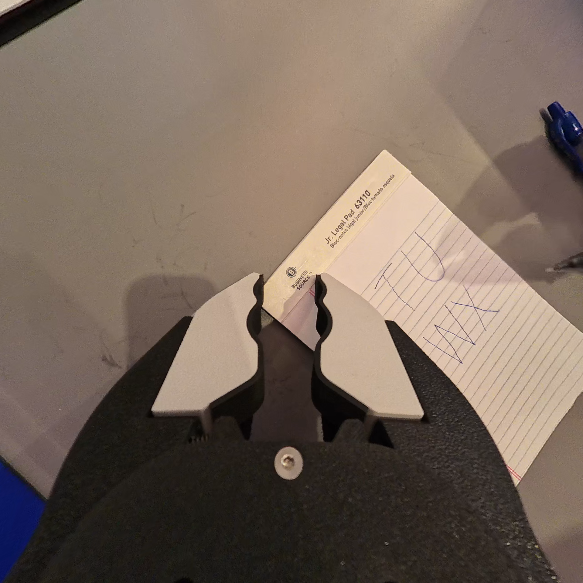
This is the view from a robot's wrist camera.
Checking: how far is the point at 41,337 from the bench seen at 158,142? 12.7 cm.
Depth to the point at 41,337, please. 13.2 cm.
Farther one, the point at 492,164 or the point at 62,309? The point at 492,164.
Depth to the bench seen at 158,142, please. 14.4 cm.
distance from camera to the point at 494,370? 15.8 cm.
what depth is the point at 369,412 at 6.3 cm.
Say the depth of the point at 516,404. 15.9 cm.
